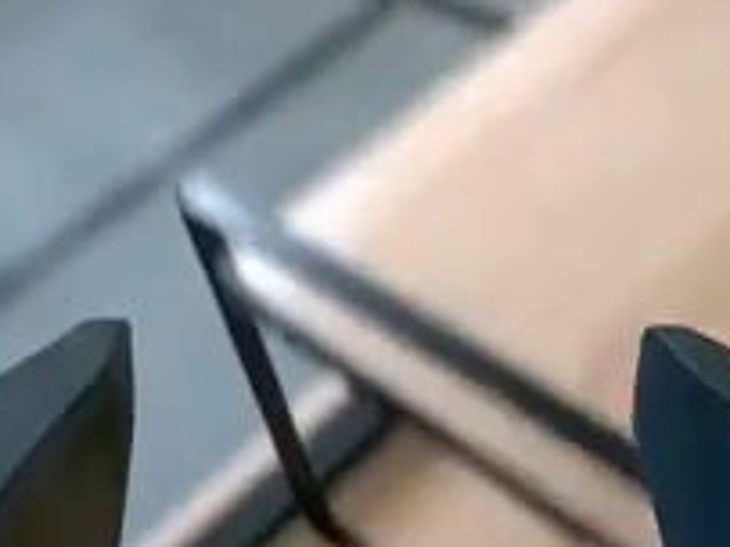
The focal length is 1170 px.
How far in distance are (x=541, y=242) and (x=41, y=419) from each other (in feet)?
0.928

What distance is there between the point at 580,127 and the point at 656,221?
5.2 centimetres

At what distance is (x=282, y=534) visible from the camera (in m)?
0.478

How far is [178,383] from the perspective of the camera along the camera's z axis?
1754 mm

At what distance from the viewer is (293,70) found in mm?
2257

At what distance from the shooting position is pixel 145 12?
2.546 meters

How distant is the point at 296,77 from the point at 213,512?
1.831m

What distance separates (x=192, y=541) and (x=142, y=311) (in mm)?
1441

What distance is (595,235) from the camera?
35.2 centimetres

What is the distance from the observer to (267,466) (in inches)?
19.03

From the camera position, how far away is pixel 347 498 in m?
0.482

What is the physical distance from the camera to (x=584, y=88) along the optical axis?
1.315 feet

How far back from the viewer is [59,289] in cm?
196.3

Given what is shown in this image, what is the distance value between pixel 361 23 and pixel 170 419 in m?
0.987

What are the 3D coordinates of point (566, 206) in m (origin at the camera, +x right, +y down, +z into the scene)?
(0.061, -0.021, 0.363)

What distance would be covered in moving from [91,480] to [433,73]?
2101 mm

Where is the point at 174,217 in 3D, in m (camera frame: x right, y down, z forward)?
(-0.335, -0.100, 2.023)

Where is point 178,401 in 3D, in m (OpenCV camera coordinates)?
(-0.278, 0.185, 1.725)
